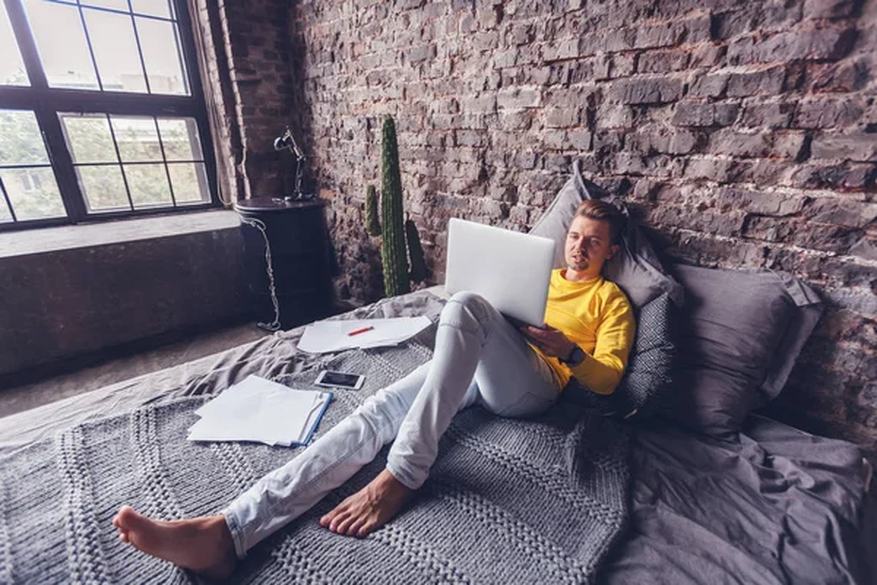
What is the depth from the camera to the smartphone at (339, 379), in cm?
136.8
